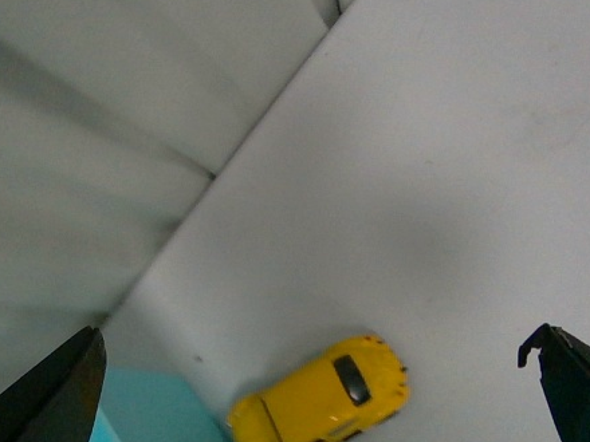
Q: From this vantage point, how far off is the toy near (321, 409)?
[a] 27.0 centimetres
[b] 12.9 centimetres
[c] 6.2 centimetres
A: [a] 27.0 centimetres
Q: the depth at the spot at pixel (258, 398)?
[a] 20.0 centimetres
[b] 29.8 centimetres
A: [b] 29.8 centimetres
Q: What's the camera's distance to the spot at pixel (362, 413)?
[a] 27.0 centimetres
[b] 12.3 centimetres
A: [a] 27.0 centimetres
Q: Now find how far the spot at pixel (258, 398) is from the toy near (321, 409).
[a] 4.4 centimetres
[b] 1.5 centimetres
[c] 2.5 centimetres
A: [a] 4.4 centimetres
